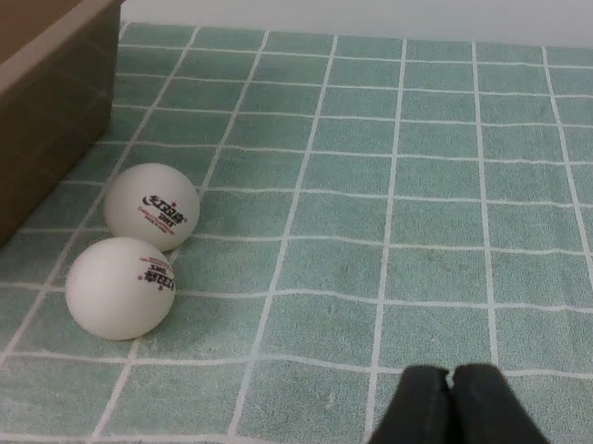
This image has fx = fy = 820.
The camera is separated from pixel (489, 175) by 42.5 centimetres.
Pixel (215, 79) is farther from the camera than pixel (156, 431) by 22.1 centimetres.
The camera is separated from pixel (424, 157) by 44.5 centimetres.
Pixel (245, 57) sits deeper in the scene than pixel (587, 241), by 17.9 centimetres.
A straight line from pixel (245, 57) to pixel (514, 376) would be 31.6 centimetres long.
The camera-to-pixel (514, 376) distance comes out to 31.5 centimetres.
